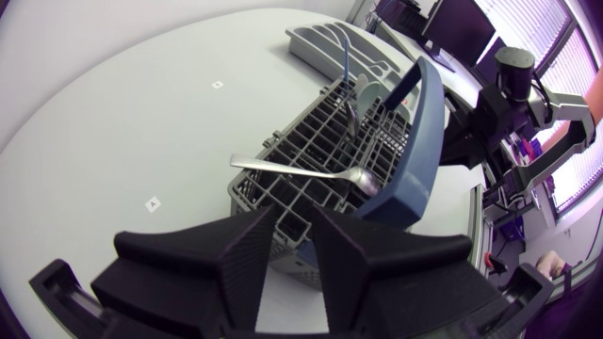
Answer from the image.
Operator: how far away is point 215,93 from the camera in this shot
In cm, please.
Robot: The depth is 34.2 cm.
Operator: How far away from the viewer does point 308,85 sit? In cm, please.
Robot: 43.0 cm, roughly.
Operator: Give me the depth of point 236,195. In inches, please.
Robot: Close to 6.0 in.
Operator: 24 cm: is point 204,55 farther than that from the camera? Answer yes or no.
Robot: yes
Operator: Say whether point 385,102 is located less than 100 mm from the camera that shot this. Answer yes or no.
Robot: no
